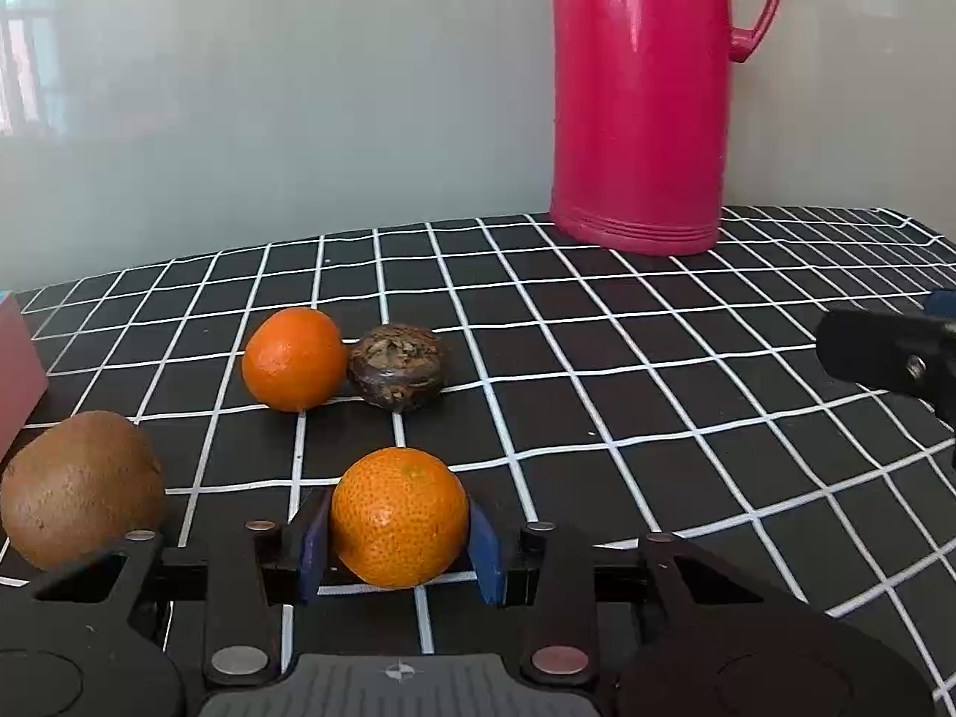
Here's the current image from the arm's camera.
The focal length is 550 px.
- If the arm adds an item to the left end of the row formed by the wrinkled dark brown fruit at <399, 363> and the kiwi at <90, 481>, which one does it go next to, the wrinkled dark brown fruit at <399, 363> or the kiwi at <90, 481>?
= the kiwi
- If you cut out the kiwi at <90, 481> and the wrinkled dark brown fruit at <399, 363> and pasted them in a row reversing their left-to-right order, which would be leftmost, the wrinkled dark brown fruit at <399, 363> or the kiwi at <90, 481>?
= the wrinkled dark brown fruit
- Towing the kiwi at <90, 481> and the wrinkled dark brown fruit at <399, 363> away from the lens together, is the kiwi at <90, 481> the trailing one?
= yes
